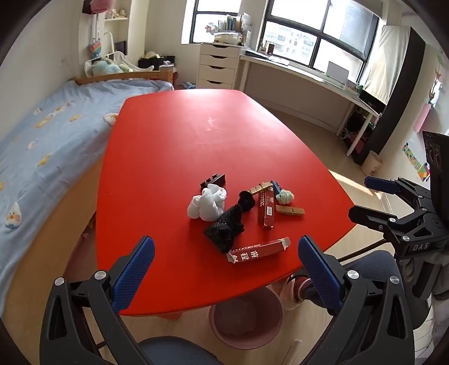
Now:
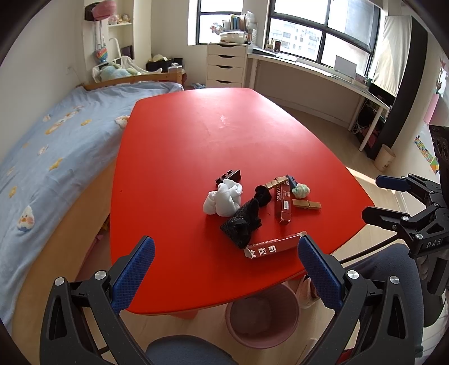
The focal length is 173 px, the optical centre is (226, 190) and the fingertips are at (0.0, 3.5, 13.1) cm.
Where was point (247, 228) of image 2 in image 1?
[230, 233]
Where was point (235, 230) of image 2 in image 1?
[218, 235]
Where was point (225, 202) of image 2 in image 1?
[209, 207]
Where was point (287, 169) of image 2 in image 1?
[272, 174]
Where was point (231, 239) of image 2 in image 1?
[214, 243]
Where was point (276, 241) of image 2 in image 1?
[258, 246]
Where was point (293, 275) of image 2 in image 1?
[276, 279]
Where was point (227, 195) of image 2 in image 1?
[210, 201]
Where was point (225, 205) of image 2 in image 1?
[209, 210]
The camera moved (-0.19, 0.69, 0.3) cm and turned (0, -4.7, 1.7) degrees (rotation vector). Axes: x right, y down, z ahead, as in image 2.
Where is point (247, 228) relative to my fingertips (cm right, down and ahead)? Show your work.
In image 1: (230, 233)
Lens distortion: small
Corrected for the turn = (230, 233) rotated by (0, 4.7, -1.7) degrees = (246, 233)
Shift in y = 233 - 228 = 5 px, too small to triangulate
Depth by eye: about 21.7 cm
Right of the camera = (x - centre x) * depth / focal length = (247 - 226) * 21.7 / 173 = 2.6 cm
Down from the camera = (y - centre y) * depth / focal length = (228 - 190) * 21.7 / 173 = 4.8 cm
From the fingertips = (right, down, depth) - fingertips = (2.6, 4.8, 21.7) - (0.0, 3.5, 13.1) = (2.6, 1.3, 8.6) cm
Would the fingertips close on that exact spot? no
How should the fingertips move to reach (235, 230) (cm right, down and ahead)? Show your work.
In image 1: (218, 235)
Lens distortion: small
Corrected for the turn = (218, 235) rotated by (0, 4.7, -1.7) degrees = (234, 235)
Shift in y = 235 - 230 = 5 px, too small to triangulate
Depth by eye: about 20.6 cm
Right of the camera = (x - centre x) * depth / focal length = (235 - 226) * 20.6 / 173 = 1.1 cm
Down from the camera = (y - centre y) * depth / focal length = (230 - 190) * 20.6 / 173 = 4.8 cm
From the fingertips = (right, down, depth) - fingertips = (1.1, 4.8, 20.6) - (0.0, 3.5, 13.1) = (1.1, 1.3, 7.5) cm
Would the fingertips close on that exact spot? no
